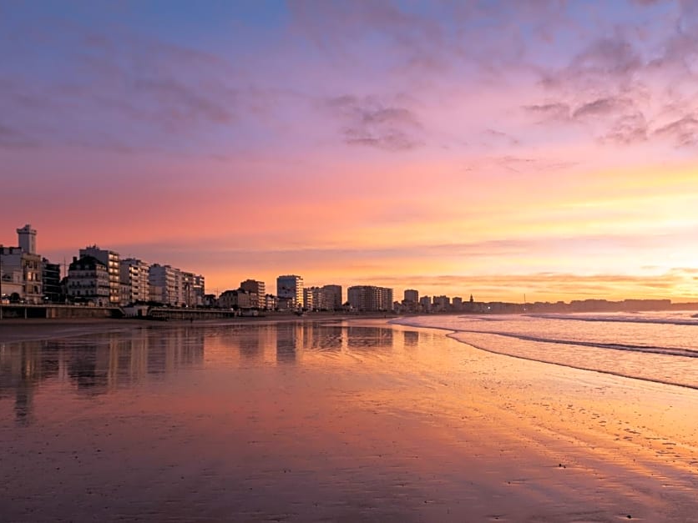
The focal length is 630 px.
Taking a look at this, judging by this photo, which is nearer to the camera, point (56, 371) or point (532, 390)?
point (532, 390)

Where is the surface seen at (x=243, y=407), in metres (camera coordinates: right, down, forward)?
(-2.65, 3.67, 15.72)

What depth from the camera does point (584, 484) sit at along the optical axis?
910 centimetres

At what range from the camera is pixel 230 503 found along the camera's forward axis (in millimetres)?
8066

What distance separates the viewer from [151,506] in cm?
788

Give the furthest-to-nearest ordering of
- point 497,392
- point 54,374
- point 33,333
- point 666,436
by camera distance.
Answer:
point 33,333 > point 54,374 > point 497,392 > point 666,436

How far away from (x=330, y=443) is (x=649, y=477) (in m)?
5.41

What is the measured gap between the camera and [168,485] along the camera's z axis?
8850mm

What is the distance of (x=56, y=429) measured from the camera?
41.8 feet

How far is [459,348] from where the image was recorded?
39.2 meters

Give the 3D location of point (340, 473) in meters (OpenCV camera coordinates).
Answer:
(-0.13, 3.26, 9.62)

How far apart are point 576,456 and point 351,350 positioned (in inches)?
1034

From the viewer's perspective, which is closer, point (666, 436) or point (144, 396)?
point (666, 436)

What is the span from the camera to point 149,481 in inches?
355

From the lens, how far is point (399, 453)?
434 inches

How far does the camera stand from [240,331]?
7009 centimetres

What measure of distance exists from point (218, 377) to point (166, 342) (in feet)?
85.1

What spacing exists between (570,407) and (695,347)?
26131 millimetres

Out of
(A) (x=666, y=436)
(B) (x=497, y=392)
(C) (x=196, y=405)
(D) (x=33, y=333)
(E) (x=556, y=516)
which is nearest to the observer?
(E) (x=556, y=516)

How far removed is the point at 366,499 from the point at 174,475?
301 centimetres

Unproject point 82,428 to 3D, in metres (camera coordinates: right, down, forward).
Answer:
(-5.48, 3.43, 12.87)

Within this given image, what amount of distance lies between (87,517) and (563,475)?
6.78 meters

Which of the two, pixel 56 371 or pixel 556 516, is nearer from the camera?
pixel 556 516
